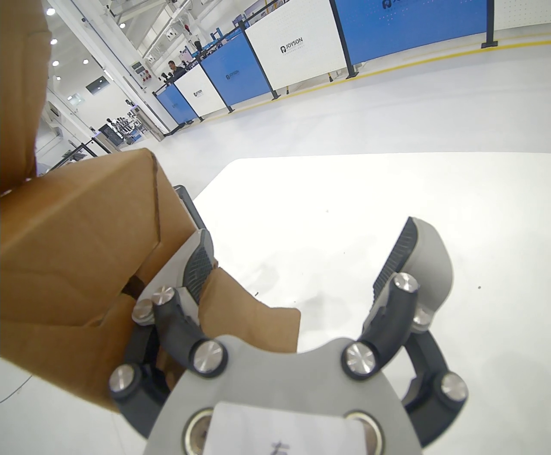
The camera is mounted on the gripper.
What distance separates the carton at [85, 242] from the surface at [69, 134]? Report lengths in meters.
6.69 metres

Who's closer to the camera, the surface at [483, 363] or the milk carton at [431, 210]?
not in view

